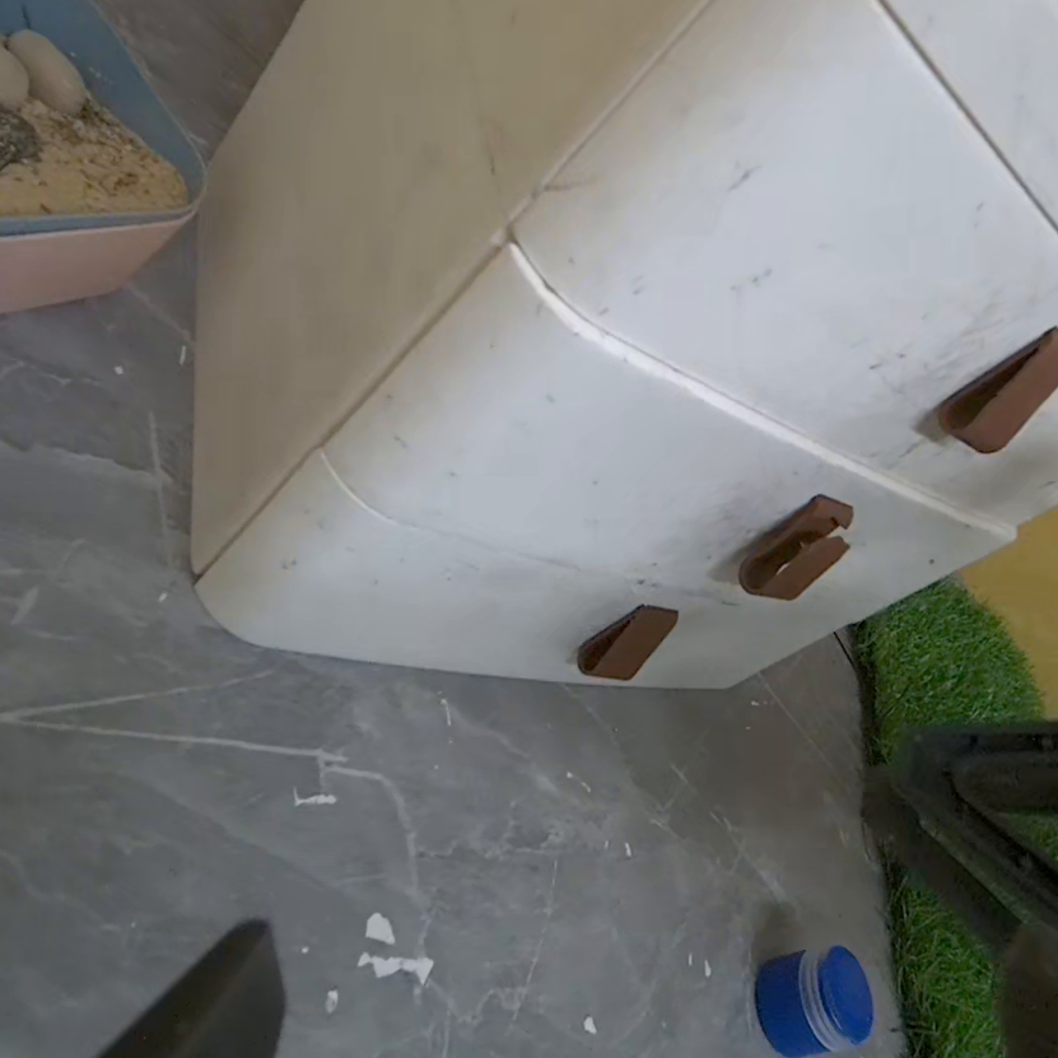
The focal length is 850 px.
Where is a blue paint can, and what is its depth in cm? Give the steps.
Location: (814, 986)
Edges: (756, 1014), (870, 990)
Apparent size = √((870 - 756)² + (1014 - 990)²) = 116 px
Real size ≈ 4.5 cm
Distance = focal length · real size / apparent size = 850 · 4.5 / 116 = 33.0 cm
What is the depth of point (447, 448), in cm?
20.2
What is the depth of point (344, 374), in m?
0.207
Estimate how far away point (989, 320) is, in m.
0.205
